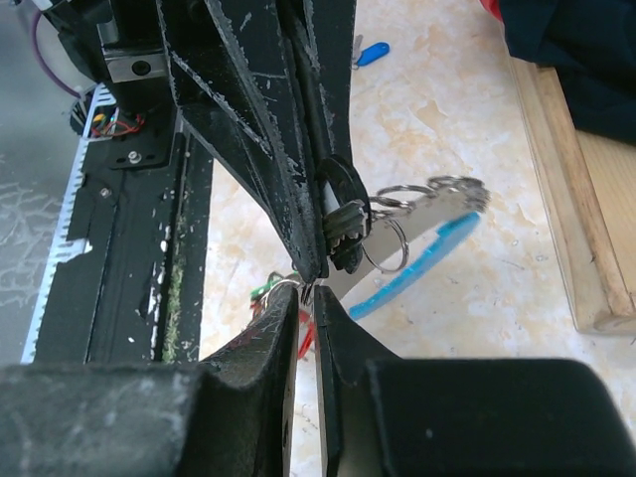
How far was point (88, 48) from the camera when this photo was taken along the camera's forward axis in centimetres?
35.4

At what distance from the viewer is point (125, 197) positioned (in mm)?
421

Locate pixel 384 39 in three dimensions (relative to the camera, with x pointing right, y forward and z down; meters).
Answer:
(0.083, 0.482, -0.252)

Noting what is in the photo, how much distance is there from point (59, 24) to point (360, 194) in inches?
15.44

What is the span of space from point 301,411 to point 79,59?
0.382m

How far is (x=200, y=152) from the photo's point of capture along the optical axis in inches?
17.85

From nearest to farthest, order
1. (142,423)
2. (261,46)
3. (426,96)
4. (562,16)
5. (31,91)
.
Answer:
1. (142,423)
2. (261,46)
3. (562,16)
4. (426,96)
5. (31,91)

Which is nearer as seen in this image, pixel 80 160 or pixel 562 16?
pixel 562 16

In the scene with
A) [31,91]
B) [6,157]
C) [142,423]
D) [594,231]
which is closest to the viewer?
[142,423]

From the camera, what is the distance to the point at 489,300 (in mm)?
333

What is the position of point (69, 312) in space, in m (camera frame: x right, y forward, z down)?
(-0.238, 0.368, 0.068)

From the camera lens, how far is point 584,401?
3.8 cm

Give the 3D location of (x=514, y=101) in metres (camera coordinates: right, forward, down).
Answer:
(0.213, 0.418, -0.152)

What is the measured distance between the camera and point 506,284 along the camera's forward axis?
0.337 metres

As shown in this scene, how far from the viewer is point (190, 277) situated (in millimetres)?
390

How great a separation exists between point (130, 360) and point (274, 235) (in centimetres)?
17.3

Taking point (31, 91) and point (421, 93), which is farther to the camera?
point (31, 91)

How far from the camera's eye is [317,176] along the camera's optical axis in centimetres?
9.9

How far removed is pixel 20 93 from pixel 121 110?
0.569ft

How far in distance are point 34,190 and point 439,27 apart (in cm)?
51.9

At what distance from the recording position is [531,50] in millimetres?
353

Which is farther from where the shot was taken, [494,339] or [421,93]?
[421,93]

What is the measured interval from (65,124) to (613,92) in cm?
60.7
